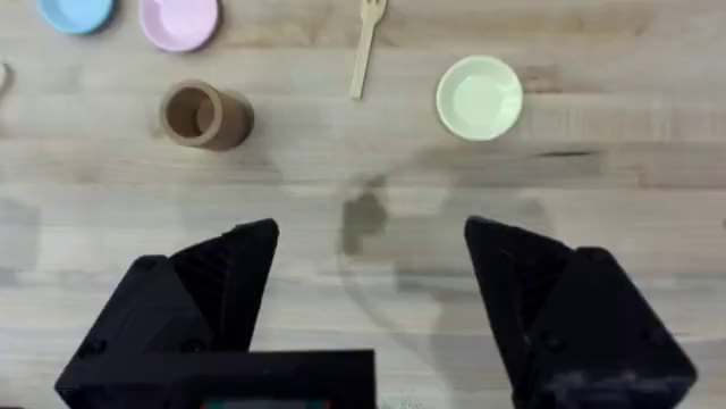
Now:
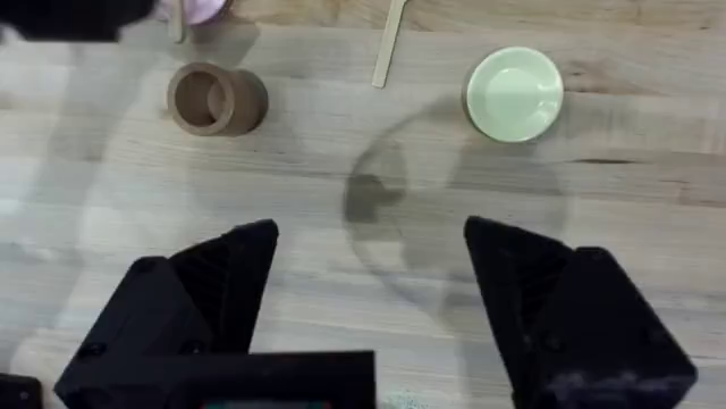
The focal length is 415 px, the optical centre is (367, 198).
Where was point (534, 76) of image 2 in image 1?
[496, 81]
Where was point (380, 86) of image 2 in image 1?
[357, 97]
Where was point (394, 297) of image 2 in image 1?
[382, 296]
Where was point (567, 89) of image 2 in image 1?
[526, 91]
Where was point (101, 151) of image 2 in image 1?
[94, 173]
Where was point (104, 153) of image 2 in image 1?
[98, 175]
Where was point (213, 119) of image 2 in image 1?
[202, 131]
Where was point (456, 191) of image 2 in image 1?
[434, 190]
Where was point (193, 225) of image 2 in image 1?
[185, 239]
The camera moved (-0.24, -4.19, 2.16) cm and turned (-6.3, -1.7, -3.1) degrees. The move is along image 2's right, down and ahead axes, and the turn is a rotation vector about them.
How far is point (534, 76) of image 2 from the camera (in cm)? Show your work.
Match in image 1: (496, 81)
Lens distortion: small
Without the rotation = (496, 81) rotated by (6.3, 1.7, 3.1) degrees = (523, 36)
Shift in y = 36 − 76 = -40 px
Pixels from centre = 36 − 198 = -162 px
Depth = (focal length × move down − pixels from centre × move ahead) / shift = (415 × (-4.19) − (-162) × 2.16) / (-40) = (-1738.85 − (-349.92)) / (-40) = -1388.93 / (-40) = 34.7 cm
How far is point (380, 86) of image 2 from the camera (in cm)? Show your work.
Match in image 1: (357, 97)
Lens distortion: small
Without the rotation = (357, 97) rotated by (6.3, 1.7, 3.1) degrees = (376, 47)
Shift in y = 47 − 86 = -39 px
Pixels from centre = 47 − 198 = -151 px
Depth = (focal length × move down − pixels from centre × move ahead) / shift = (415 × (-4.19) − (-151) × 2.16) / (-39) = (-1738.85 − (-326.16)) / (-39) = -1412.69 / (-39) = 36.2 cm
